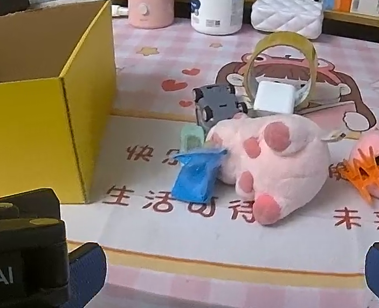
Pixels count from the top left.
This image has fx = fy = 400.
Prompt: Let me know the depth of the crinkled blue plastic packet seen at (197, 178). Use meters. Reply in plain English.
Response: The range from the camera to the crinkled blue plastic packet seen at (197, 178) is 0.332 m.

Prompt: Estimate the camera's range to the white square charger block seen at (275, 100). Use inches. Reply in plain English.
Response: The white square charger block seen at (275, 100) sits 16.8 in from the camera.

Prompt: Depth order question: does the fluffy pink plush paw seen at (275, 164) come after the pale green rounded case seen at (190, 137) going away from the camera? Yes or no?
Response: No

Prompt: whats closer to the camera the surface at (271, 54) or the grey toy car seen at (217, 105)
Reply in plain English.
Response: Between the surface at (271, 54) and the grey toy car seen at (217, 105), the one more in the foreground is the grey toy car seen at (217, 105).

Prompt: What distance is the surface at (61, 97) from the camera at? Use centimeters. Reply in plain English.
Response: Looking through the camera, the surface at (61, 97) is about 27.8 cm away.

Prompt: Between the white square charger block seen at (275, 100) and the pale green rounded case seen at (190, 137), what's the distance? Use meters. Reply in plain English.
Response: A straight line from the white square charger block seen at (275, 100) to the pale green rounded case seen at (190, 137) would be 0.109 m long.

